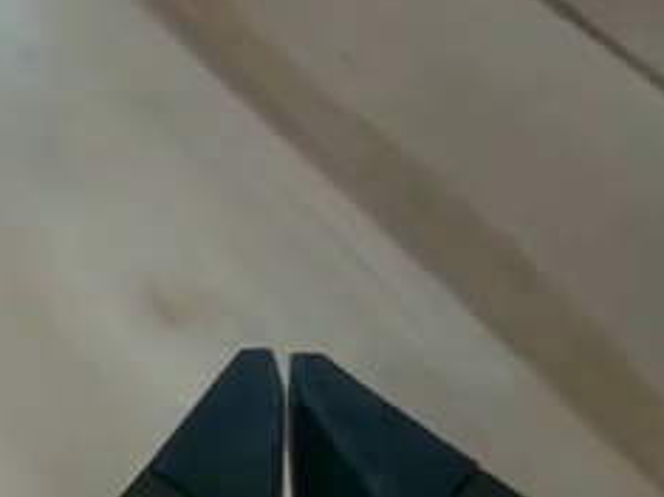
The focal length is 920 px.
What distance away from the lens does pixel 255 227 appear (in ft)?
0.502

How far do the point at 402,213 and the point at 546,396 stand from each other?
0.115ft

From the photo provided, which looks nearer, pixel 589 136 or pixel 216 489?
pixel 216 489

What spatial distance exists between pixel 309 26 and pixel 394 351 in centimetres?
5.7

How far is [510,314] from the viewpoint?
0.143 metres

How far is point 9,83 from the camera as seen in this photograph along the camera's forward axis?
0.549 feet

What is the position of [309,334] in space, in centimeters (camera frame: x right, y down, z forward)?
(-0.4, 1.4, 14.8)

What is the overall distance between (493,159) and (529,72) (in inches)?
0.59

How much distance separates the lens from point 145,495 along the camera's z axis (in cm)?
7.0

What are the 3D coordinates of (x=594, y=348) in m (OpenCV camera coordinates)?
(0.038, 0.015, 0.140)

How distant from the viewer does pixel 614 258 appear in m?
0.142

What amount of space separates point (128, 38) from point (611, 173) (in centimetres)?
8.6

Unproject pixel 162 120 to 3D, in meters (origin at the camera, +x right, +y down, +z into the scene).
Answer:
(-0.030, -0.023, 0.160)

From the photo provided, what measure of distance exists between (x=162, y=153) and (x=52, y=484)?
60mm

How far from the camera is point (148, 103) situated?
0.528 ft

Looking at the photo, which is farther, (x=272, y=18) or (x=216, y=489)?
(x=272, y=18)

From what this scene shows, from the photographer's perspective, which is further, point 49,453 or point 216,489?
point 49,453

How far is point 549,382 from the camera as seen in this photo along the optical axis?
0.140 m

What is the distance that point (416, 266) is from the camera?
0.482 ft

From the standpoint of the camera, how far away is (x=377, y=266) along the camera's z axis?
0.148 metres

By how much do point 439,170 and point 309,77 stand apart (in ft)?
0.090
